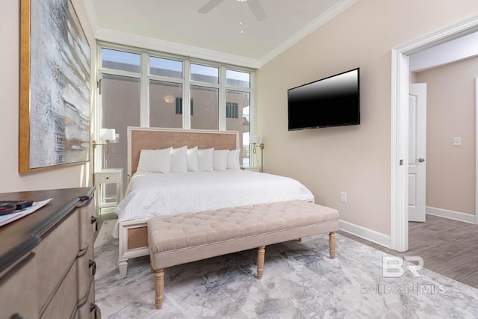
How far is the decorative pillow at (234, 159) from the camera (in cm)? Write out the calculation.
Opposite edges: (233, 149), (233, 169)
Real size ~ 36.9 cm
Size in pixels = 169 - 149 = 20 px
Focal length ~ 230 px
Distance from the camera = focal length * real size / size in pixels = 230 * 36.9 / 20 = 424.4 cm
